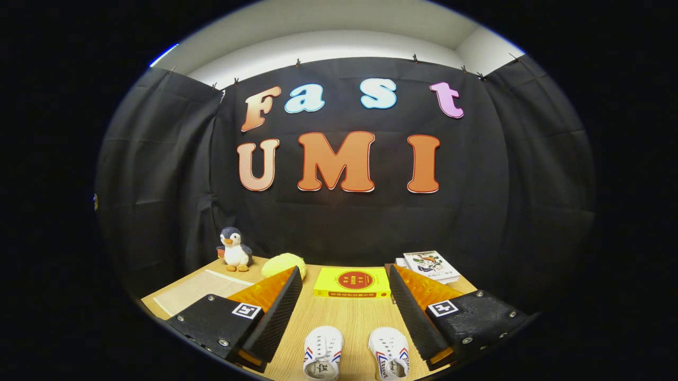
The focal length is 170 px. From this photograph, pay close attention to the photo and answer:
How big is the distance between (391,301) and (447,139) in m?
0.808

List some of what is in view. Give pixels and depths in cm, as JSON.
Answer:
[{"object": "glossy yellow book", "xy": [351, 282], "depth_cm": 53.2}]

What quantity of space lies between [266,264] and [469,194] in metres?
0.937

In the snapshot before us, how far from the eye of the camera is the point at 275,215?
849mm

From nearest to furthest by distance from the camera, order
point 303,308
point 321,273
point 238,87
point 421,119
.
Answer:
point 303,308
point 321,273
point 421,119
point 238,87

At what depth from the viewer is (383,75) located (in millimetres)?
683

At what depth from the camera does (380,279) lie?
0.542m

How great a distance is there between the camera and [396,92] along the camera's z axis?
688mm

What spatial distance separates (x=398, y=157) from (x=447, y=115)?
39.2 cm

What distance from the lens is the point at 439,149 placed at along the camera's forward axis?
2.278 feet

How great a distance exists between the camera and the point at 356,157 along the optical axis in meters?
0.752

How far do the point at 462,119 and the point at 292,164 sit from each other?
0.910m

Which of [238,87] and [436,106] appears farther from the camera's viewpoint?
[238,87]

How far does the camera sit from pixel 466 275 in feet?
2.288

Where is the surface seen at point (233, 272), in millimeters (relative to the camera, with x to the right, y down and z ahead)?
(-478, 369, 567)

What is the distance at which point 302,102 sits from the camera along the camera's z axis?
2.518 feet

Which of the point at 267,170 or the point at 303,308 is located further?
the point at 267,170

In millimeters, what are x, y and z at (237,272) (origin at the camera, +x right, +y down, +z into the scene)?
(-460, 367, 573)
